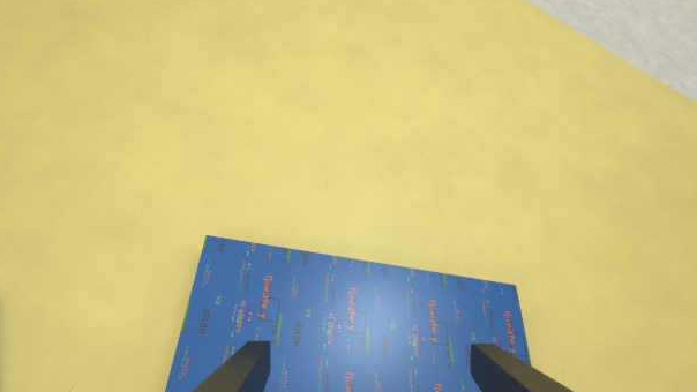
Operator: Would a move to the left bring the gripper in line with the surface at (67,148)?
Robot: yes
Operator: With a tolerance of 2.2 cm, is the gripper pointed at the book at (358,383)?
Robot: no
Operator: What's the along-axis gap between the gripper tips and the book at (358,383)? I need it in cm. Round it.
Robot: 11
Operator: How far forward along the gripper's pointing direction does the surface at (299,298) sit relative to the gripper's fingertips? I need it in cm. Round it.
Robot: 13
Operator: Distance from the jaw tips to the surface at (67,148) along the approach axis? I need it in cm. Round it.
Robot: 18
